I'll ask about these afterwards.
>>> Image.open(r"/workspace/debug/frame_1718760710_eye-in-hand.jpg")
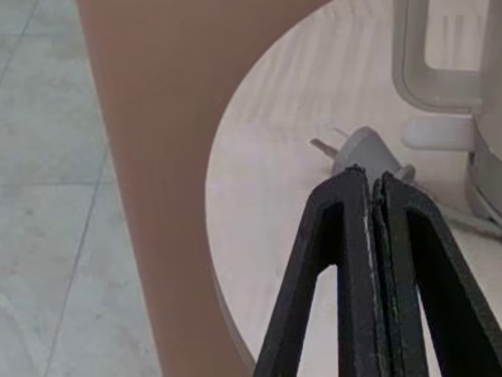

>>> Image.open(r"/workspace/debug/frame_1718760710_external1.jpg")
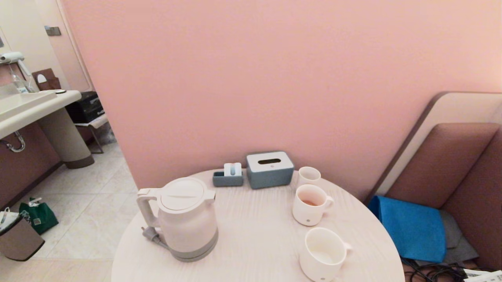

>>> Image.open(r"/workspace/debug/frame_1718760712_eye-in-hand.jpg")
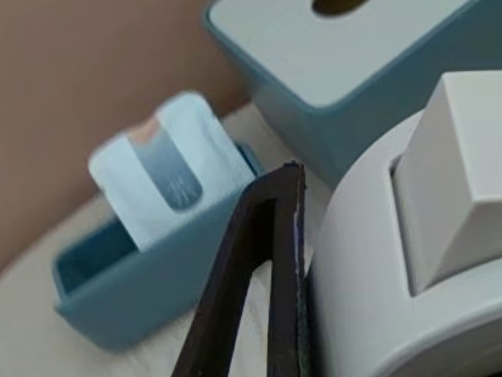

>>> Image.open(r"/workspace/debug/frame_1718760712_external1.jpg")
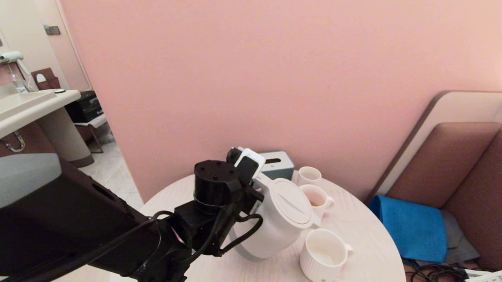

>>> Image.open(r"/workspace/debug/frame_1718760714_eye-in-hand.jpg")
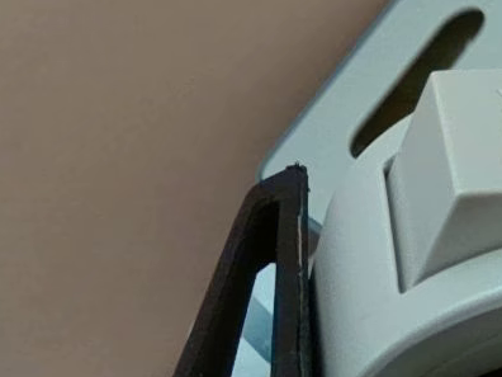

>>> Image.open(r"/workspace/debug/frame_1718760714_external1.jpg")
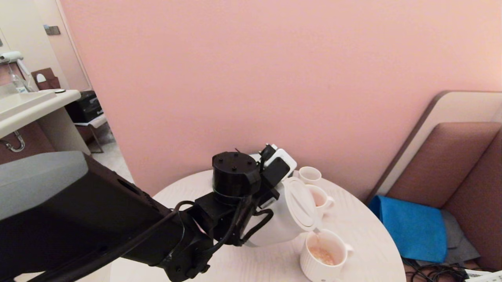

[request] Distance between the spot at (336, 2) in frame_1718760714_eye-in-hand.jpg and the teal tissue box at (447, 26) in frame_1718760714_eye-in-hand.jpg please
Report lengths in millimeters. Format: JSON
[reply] {"result_mm": 67}
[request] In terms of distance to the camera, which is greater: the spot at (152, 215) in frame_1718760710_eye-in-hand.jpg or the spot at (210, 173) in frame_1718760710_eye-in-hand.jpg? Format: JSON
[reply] {"result": "spot at (152, 215) in frame_1718760710_eye-in-hand.jpg"}
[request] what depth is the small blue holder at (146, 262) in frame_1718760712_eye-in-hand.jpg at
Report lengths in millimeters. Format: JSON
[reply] {"result_mm": 399}
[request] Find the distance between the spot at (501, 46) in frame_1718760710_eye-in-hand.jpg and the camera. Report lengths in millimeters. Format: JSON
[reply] {"result_mm": 385}
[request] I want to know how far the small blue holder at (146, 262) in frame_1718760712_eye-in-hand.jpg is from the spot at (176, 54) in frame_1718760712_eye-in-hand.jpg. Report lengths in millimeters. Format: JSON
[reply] {"result_mm": 139}
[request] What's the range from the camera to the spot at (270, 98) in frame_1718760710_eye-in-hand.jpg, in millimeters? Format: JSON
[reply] {"result_mm": 533}
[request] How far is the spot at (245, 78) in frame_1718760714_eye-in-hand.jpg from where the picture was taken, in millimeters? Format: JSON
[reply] {"result_mm": 463}
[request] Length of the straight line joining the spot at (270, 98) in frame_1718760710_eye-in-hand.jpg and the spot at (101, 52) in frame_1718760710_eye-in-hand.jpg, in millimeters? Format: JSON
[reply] {"result_mm": 322}
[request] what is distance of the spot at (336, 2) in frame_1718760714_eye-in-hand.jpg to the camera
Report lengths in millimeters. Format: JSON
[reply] {"result_mm": 461}
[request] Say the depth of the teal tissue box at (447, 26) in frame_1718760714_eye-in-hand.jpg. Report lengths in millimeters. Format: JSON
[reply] {"result_mm": 427}
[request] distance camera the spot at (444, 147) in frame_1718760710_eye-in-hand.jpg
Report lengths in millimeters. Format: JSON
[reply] {"result_mm": 472}
